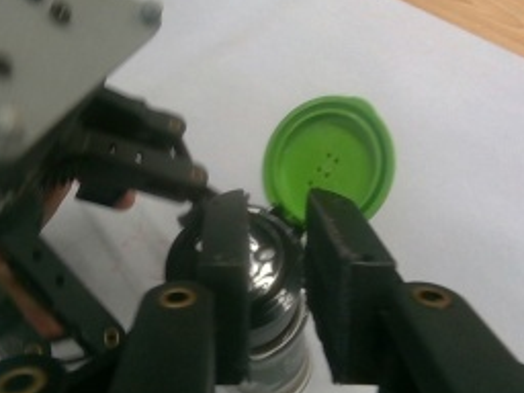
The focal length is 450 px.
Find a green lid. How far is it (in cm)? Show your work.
Position in the image: (328, 152)
Endpoints: (265, 160), (394, 160)
Span in pixels = 394 - 265 = 129 px
Physical span ≈ 3.7 cm
Distance = focal length · physical span / span in pixels = 450 · 3.7 / 129 = 12.9 cm
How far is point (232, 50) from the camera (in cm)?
34.9
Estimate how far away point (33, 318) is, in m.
0.129
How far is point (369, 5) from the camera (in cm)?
35.8
